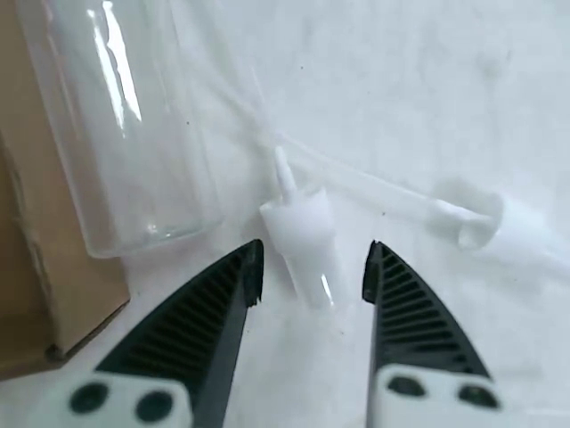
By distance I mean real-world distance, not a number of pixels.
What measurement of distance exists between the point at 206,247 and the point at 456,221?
0.10m

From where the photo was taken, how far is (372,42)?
148mm

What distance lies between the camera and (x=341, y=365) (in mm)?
159

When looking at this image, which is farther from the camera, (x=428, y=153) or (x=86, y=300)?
(x=428, y=153)

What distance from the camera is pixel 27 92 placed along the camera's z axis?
0.11 metres

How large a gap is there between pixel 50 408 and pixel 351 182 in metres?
0.11

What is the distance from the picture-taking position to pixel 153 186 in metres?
0.15

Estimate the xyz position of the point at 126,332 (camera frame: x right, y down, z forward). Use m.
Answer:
(-0.066, 0.046, 0.158)

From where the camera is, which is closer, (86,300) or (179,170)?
(86,300)

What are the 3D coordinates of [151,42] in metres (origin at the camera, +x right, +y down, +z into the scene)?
(-0.052, -0.063, 0.147)

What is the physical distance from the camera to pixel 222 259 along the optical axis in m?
0.12

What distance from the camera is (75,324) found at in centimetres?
10.9

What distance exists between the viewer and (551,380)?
0.16 metres

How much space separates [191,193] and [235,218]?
0.062 ft

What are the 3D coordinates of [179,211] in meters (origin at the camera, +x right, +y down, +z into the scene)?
(-0.044, -0.001, 0.152)

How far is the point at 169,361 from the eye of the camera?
0.09 meters

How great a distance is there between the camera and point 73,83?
0.14m

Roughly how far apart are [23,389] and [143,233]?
0.08 meters

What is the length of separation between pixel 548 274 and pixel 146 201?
0.15 m

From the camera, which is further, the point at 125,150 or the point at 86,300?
the point at 125,150

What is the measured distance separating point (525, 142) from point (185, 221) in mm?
131
